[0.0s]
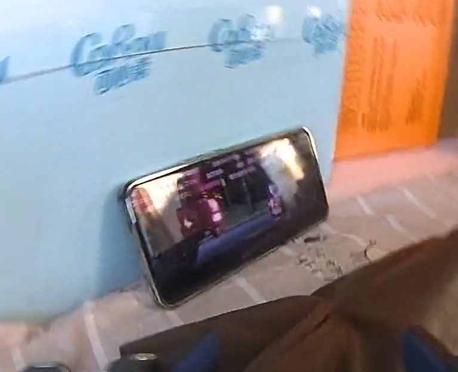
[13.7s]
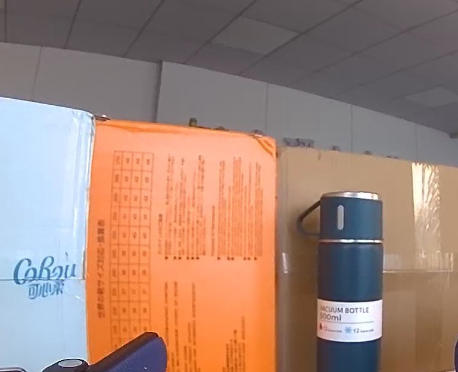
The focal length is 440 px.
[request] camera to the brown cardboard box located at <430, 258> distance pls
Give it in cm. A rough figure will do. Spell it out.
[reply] forty-nine centimetres
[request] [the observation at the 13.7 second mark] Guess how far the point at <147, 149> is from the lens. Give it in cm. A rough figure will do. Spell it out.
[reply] forty-two centimetres
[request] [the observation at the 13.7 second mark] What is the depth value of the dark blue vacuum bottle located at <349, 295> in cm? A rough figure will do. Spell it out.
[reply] thirty-eight centimetres
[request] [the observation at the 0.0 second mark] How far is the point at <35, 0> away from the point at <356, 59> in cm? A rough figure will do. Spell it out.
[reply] thirty-two centimetres
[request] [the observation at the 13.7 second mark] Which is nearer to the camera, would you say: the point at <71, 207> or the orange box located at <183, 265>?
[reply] the point at <71, 207>
